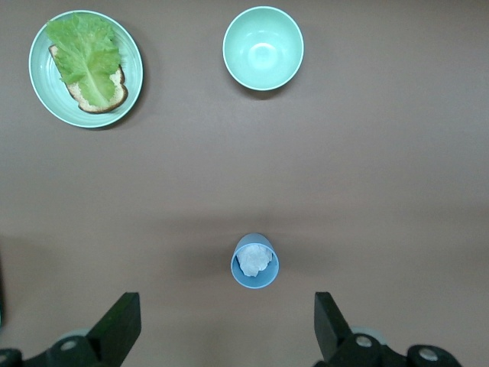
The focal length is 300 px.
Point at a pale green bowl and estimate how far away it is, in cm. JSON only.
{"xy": [263, 42], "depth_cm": 53.3}
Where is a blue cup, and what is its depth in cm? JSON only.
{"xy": [267, 275], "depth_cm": 52.4}
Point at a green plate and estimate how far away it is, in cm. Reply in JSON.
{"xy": [51, 91], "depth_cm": 53.6}
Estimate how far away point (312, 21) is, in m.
0.537
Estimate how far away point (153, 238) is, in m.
0.590
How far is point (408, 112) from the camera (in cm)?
56.2
